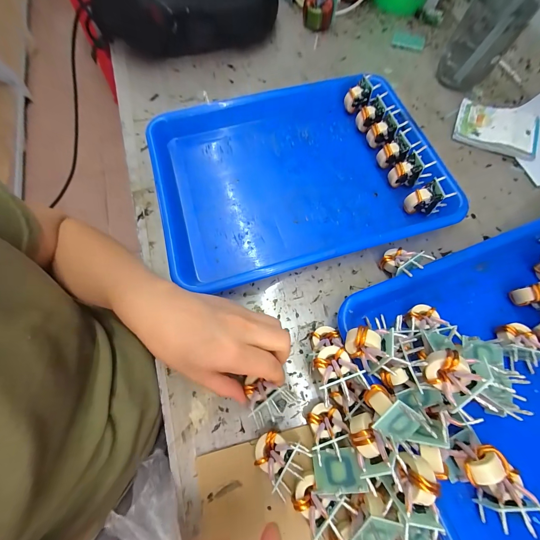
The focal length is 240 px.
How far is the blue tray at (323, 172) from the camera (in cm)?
29.7
